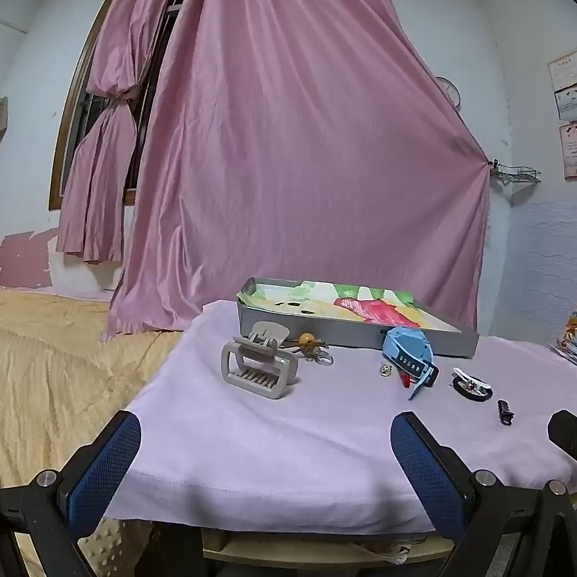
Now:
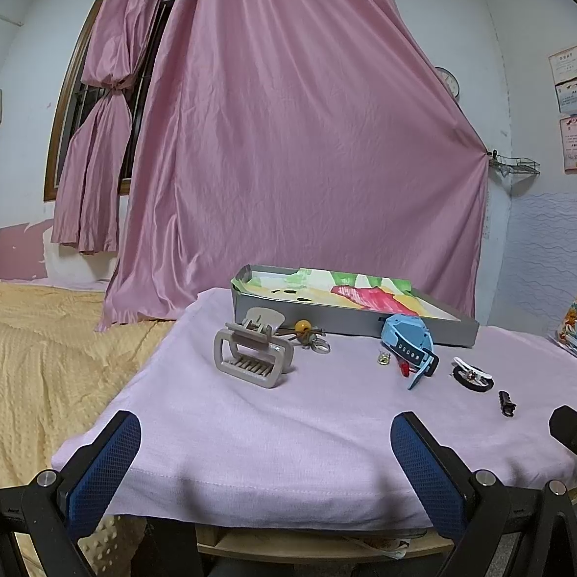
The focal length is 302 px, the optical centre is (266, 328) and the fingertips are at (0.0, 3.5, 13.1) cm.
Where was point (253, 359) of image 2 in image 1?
[259, 371]
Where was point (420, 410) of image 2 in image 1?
[419, 414]
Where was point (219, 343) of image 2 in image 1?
[226, 356]
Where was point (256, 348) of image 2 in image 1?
[262, 361]
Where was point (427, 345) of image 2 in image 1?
[427, 356]
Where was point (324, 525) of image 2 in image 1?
[327, 529]
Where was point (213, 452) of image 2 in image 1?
[220, 459]
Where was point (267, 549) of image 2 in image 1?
[271, 554]
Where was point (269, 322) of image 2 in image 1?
[274, 336]
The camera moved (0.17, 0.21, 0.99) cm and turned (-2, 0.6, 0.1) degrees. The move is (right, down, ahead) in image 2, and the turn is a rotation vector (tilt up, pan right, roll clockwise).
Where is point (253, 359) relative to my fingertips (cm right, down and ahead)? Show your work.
Same point in image 1: (259, 371)
Lens distortion: small
Without the rotation = (259, 371) rotated by (2, -0.6, -0.1) degrees = (256, 360)
Parallax in x = 256 - 253 = 3 px, too small to triangulate
Depth by eye ≈ 26.3 cm
Right of the camera = (x - centre x) * depth / focal length = (253 - 266) * 26.3 / 302 = -1.1 cm
Down from the camera = (y - centre y) * depth / focal length = (359 - 328) * 26.3 / 302 = 2.7 cm
Offset = (right, down, depth) - fingertips = (-1.1, 2.7, 26.3) - (0.0, 3.5, 13.1) = (-1.1, -0.8, 13.2) cm
Between the fingers? no
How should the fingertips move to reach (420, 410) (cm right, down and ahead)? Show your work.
Same point in image 1: (419, 414)
Lens distortion: too large to triangulate
Depth by eye ≈ 22.0 cm
Right of the camera ≈ 12.7 cm
Down from the camera ≈ 6.8 cm
Offset = (right, down, depth) - fingertips = (12.7, 6.8, 22.0) - (0.0, 3.5, 13.1) = (12.7, 3.3, 8.9) cm
Between the fingers? no
